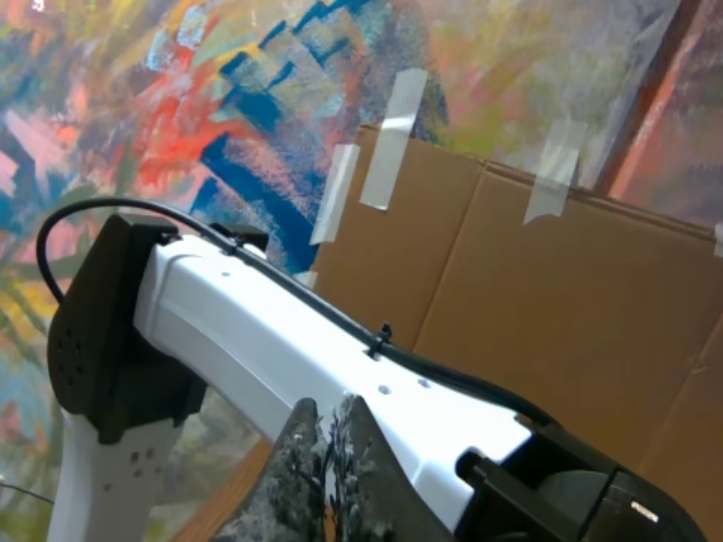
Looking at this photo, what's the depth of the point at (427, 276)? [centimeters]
Estimated at 81.2 cm.
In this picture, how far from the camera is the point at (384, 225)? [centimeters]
Looks like 81.9 cm.
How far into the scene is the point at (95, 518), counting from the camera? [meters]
The point at (95, 518) sits about 0.289 m away.
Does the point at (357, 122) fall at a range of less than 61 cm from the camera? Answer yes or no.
no
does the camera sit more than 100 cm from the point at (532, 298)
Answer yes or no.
no
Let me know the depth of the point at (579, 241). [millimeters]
Approximately 745 mm.
